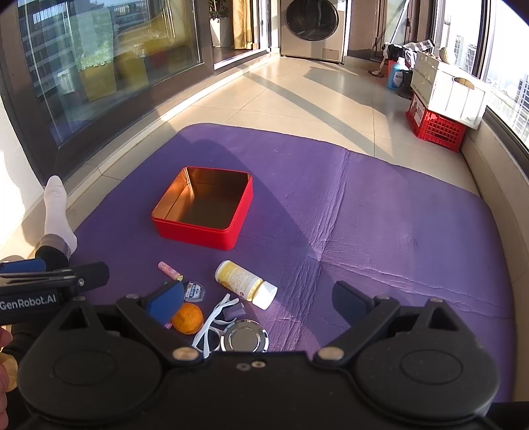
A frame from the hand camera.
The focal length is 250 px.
Prompt: Whats the length of the white bottle
Measure in centimetres. Roughly is fine. Leave out the unit.
Response: 11

Prompt: Before the grasp: does the white bottle fit within a 2cm grip aperture? Reply YES or NO.
Response: NO.

Prompt: How much distance separates the camera from the white bottle (centimetres)? Roughly is fine. Leave out the unit.
Response: 42

